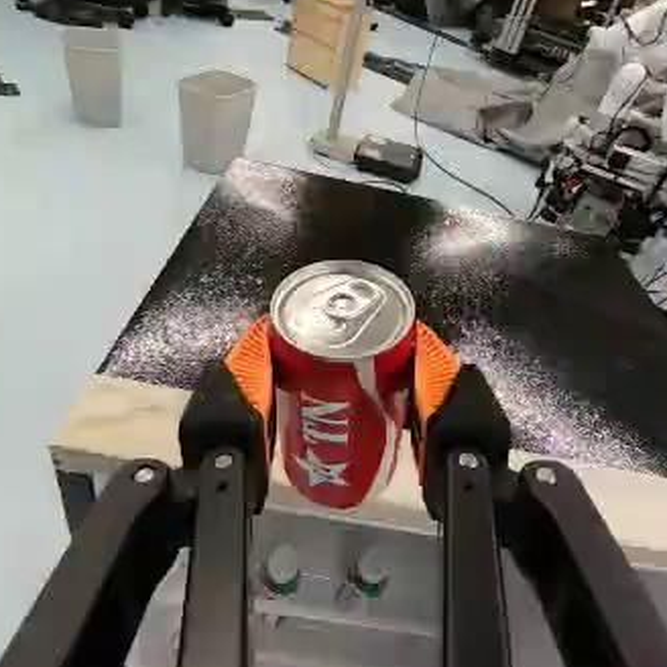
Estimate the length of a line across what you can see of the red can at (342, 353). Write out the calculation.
Physical span ≈ 11.6 cm
Opposite edges: (342, 261), (342, 507)
Apparent span = 507 - 261 = 246 px
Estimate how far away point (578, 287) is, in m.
0.493
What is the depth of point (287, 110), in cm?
304.6
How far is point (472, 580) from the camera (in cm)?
9.8
